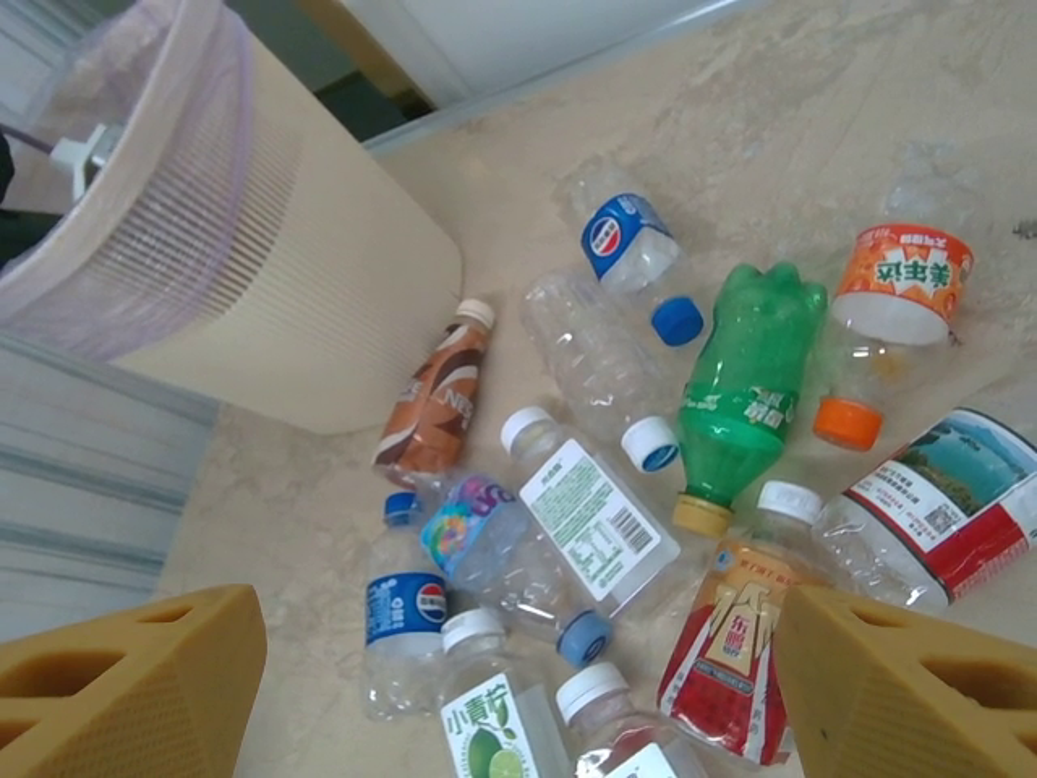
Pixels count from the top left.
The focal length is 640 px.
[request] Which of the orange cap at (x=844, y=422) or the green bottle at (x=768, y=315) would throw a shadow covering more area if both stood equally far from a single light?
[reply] the green bottle
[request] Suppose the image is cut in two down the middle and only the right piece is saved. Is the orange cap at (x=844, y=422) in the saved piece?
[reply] yes
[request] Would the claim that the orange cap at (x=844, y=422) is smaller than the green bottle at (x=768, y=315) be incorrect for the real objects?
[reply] no
